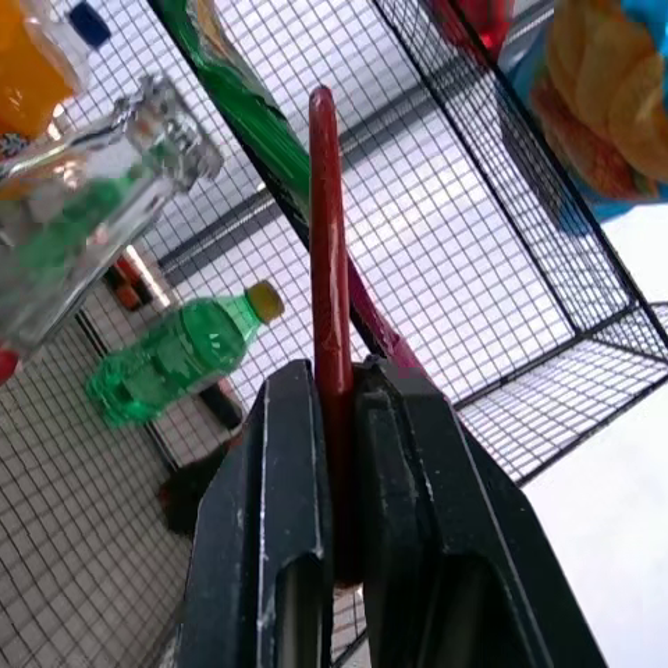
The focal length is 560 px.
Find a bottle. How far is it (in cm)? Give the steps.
Pixel: (198, 344)
Endpoints: (96, 403), (279, 296)
Apparent size = √((279 − 96)² + (403 − 296)²) = 212 px
Real size ≈ 15.9 cm
Depth = focal length × real size / apparent size = 560 × 15.9 / 212 = 42.0 cm
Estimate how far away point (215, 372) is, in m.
0.399
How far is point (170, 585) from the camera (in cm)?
37.9
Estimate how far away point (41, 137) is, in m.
0.387
